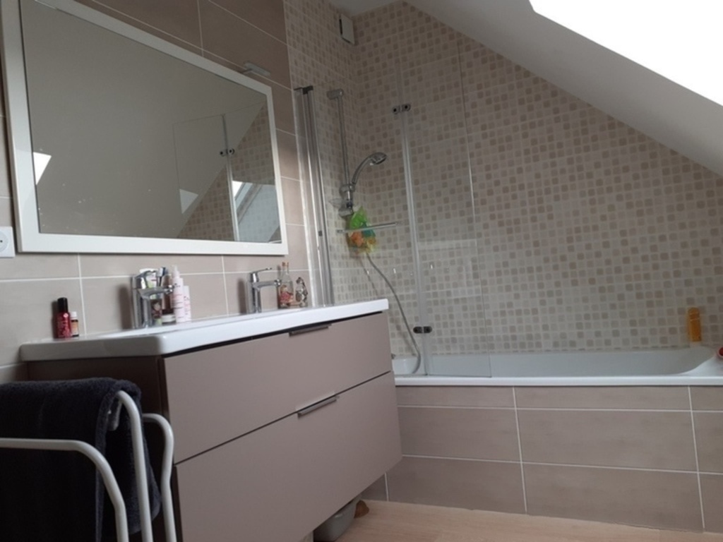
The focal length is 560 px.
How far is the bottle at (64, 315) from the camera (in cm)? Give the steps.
Edge pixels: (64, 297), (64, 338)
Actual size ≈ 10.9 cm
Size in the image = 338 - 297 = 41 px
Depth = focal length · actual size / size in the image = 560 · 10.9 / 41 = 148.9 cm
